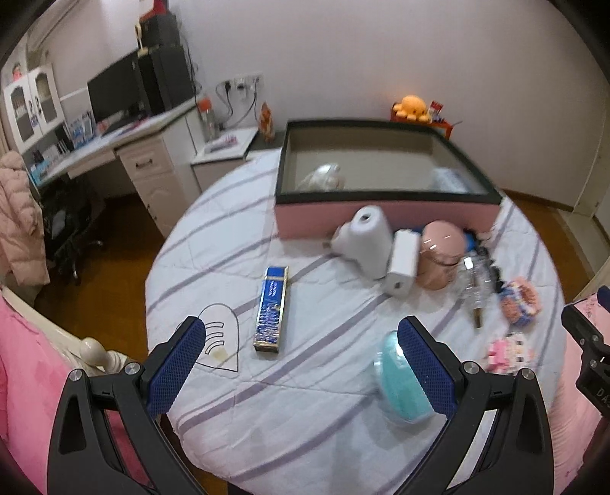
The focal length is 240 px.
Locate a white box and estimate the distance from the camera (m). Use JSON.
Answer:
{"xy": [400, 265], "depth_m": 0.182}

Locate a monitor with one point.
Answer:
(114, 95)

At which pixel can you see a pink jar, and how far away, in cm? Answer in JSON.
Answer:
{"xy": [440, 253], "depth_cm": 17.1}

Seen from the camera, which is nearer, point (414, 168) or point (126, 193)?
point (414, 168)

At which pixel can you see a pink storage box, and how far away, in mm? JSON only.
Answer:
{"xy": [385, 219], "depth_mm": 214}

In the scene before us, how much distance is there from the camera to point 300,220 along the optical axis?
0.237 meters

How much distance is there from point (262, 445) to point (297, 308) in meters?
0.119

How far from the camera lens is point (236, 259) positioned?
0.783 ft

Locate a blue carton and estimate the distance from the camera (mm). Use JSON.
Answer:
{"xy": [272, 310], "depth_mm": 186}

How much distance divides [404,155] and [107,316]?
153.6 cm

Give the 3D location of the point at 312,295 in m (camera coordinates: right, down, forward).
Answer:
(0.011, 0.040, 0.207)

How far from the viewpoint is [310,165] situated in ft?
1.161

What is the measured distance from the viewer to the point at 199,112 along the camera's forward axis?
3.509ft

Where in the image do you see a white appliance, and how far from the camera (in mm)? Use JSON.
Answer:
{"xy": [368, 238], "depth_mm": 195}

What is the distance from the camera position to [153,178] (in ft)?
3.123

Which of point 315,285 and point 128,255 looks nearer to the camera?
point 315,285

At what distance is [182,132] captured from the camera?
3.128 feet

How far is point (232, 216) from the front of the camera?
0.288 m

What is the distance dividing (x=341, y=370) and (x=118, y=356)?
54.2cm

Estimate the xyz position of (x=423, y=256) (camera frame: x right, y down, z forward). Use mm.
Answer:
(108, 5, 185)

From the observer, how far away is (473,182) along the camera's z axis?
25.6cm

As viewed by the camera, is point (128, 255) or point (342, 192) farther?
point (128, 255)

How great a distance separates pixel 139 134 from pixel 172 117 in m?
0.178
